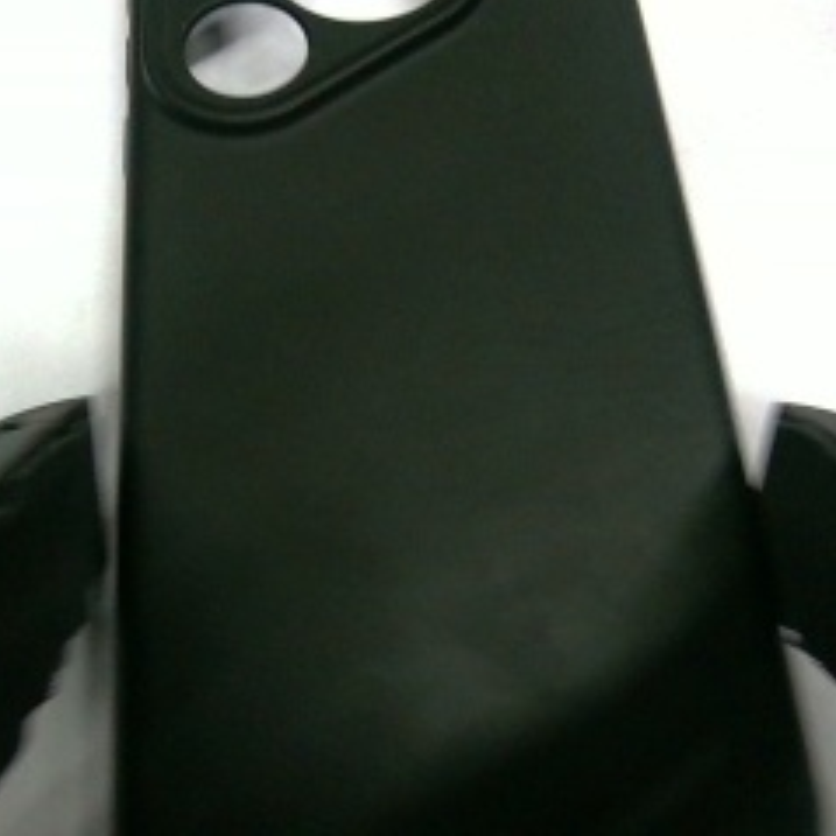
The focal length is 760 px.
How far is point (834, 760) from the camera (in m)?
0.08
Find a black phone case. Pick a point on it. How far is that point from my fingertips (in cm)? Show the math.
Where the fingertips would meet: pixel (426, 461), depth: about 11.2 cm
Black phone case: pixel (452, 645), depth: about 8.2 cm
Ahead = object depth - fingertip depth = 8.2 - 11.2 = -3.0 cm
Right of the fingertips: about 0.0 cm
Down from the fingertips: about 1.8 cm
Straight-line distance = sqrt(ahead^2 + right^2 + down^2) = sqrt((-3.0)^2 + 0.0^2 + 1.8^2) = 3.5 cm
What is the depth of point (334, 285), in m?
0.09
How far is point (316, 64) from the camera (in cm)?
10.2
